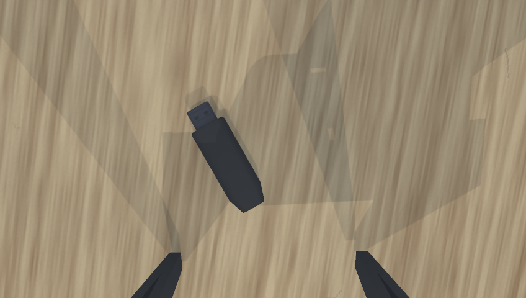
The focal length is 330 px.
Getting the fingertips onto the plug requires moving 14 mm to the left, 35 mm up and 5 mm forward.
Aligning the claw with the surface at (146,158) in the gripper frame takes 43 mm to the left and 33 mm up.
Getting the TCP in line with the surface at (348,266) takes 29 mm to the right and 6 mm down.
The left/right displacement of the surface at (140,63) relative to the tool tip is 44 mm to the left.
